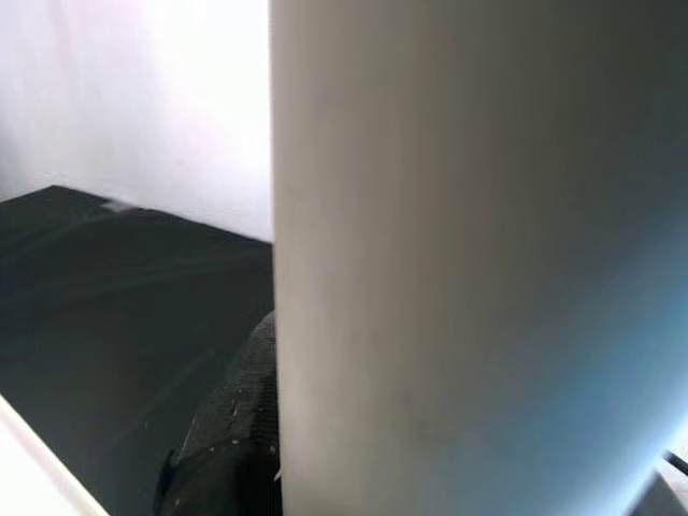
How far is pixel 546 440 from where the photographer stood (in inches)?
2.10

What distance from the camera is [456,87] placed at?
0.036 m

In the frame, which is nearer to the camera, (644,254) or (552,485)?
(644,254)

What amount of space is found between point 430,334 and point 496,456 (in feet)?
0.065

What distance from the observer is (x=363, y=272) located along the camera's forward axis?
0.047m

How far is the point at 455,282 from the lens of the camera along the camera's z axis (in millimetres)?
42

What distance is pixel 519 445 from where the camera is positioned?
2.04 inches

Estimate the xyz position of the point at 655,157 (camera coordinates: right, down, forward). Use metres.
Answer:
(0.026, -0.008, 0.036)

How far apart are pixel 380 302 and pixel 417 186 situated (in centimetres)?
1.3

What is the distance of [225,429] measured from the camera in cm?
6.6

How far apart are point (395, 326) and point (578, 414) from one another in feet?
0.080

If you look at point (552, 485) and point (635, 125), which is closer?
point (635, 125)

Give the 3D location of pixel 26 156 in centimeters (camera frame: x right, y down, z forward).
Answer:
(-60.7, -19.5, 82.4)

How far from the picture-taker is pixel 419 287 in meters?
0.044

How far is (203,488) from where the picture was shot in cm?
6.1

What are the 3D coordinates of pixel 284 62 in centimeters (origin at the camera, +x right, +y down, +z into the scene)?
(-0.7, -2.1, 4.6)

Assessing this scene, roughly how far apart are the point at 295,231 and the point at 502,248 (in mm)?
24

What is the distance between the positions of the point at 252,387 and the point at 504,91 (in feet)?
0.181

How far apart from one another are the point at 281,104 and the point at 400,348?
0.098 feet

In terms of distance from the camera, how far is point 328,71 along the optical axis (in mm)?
44
